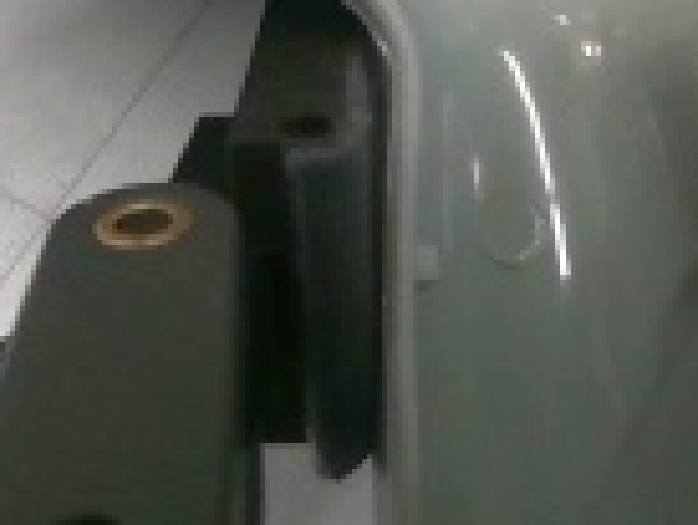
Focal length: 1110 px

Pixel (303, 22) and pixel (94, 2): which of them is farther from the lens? pixel (94, 2)
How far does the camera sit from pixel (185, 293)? 0.068 metres
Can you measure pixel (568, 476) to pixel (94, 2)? 0.068 metres
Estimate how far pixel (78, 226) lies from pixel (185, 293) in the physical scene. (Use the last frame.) 0.011 metres
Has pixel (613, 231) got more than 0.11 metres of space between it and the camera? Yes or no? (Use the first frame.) no
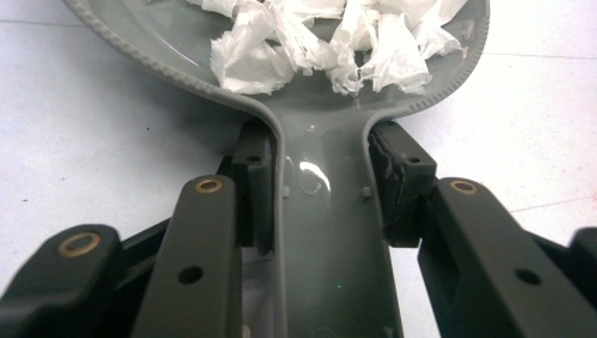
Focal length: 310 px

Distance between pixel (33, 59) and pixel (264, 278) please 0.105 metres
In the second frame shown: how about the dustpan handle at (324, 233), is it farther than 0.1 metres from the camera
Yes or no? no
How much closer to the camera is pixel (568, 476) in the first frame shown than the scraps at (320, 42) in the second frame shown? 0.026 metres
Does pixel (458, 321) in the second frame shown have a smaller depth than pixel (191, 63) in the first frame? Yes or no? yes
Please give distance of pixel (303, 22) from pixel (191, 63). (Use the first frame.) 0.025 metres
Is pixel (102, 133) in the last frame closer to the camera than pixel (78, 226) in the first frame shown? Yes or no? no
